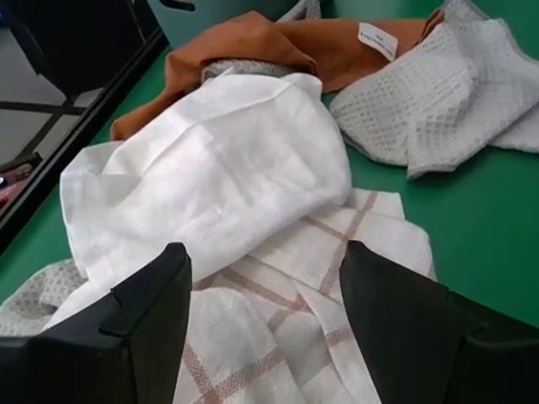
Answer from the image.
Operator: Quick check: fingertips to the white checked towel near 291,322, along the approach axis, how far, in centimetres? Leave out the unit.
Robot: 7.6
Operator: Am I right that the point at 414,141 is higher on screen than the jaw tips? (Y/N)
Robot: Y
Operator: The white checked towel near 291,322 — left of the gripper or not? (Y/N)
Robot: N
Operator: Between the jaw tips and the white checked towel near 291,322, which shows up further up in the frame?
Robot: the jaw tips
